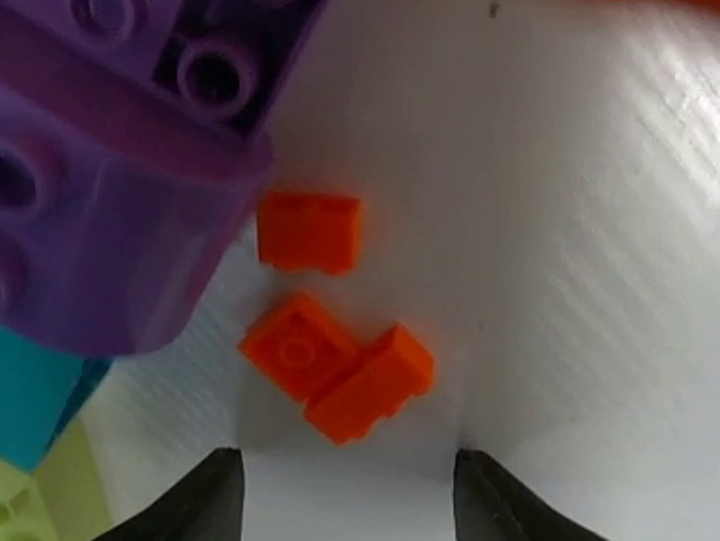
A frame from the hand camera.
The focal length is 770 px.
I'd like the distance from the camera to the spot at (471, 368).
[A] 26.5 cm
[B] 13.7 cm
B
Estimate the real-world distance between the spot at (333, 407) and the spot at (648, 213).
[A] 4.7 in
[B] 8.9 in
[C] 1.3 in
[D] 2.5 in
D
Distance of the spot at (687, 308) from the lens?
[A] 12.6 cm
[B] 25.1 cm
A
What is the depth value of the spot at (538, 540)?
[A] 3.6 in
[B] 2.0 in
A
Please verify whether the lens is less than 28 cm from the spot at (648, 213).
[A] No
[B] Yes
B
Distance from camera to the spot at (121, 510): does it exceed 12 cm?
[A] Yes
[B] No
A
